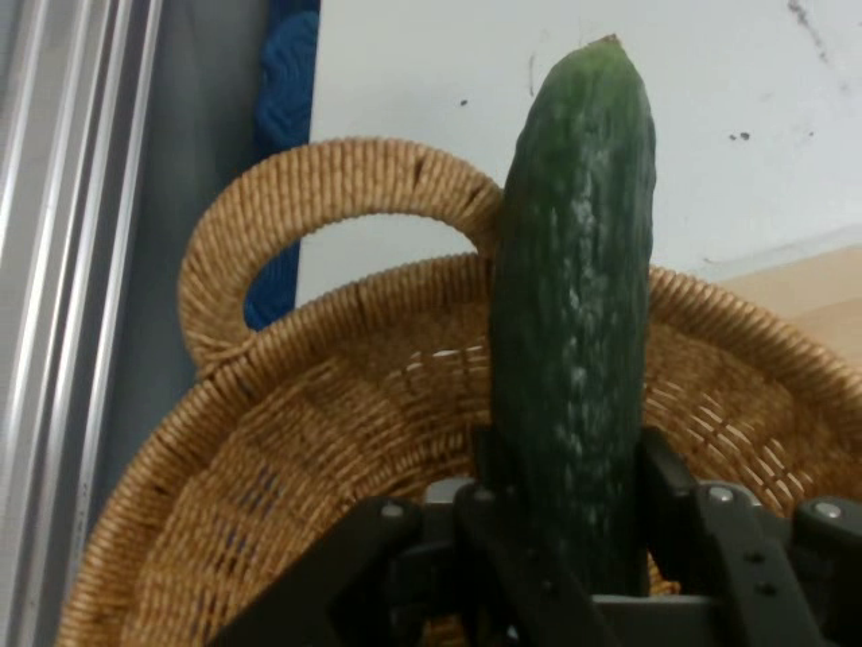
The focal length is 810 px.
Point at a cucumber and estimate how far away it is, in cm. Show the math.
Pixel: (570, 297)
Edge pixels: (491, 311), (647, 316)
Size in the image = sqrt((647 - 491)^2 + (316 - 311)^2) = 156 px
Actual size: about 3.2 cm
Distance = focal length * actual size / size in the image = 810 * 3.2 / 156 = 16.6 cm
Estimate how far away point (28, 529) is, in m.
0.343
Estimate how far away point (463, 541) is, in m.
0.127
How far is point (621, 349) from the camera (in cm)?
16.0
